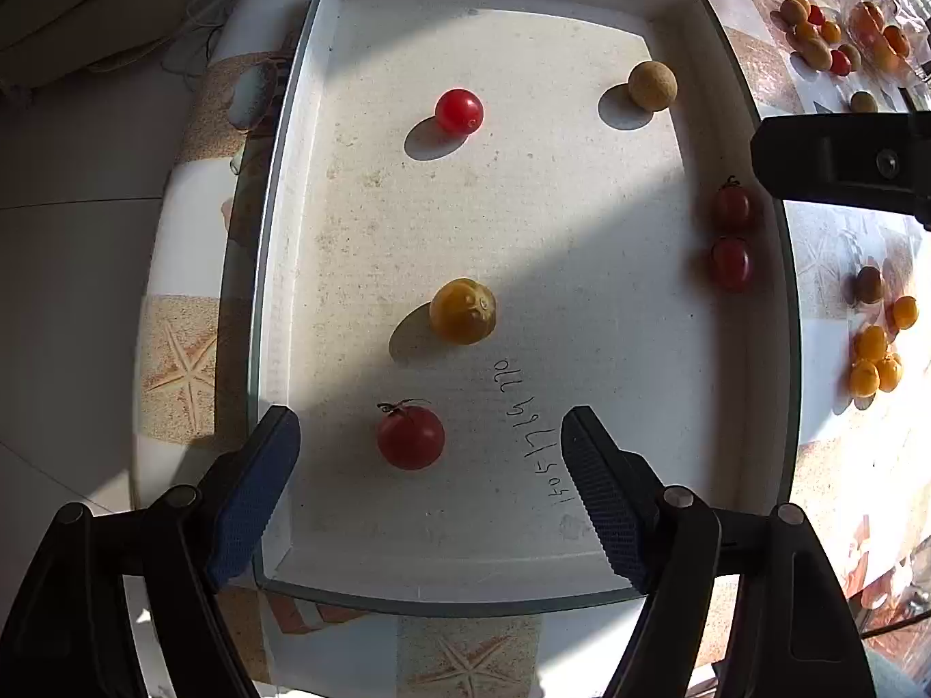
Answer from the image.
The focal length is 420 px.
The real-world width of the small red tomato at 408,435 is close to 2.3 cm.
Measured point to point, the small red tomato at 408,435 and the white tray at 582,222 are 10.8 cm apart.
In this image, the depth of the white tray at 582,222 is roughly 16.4 cm.
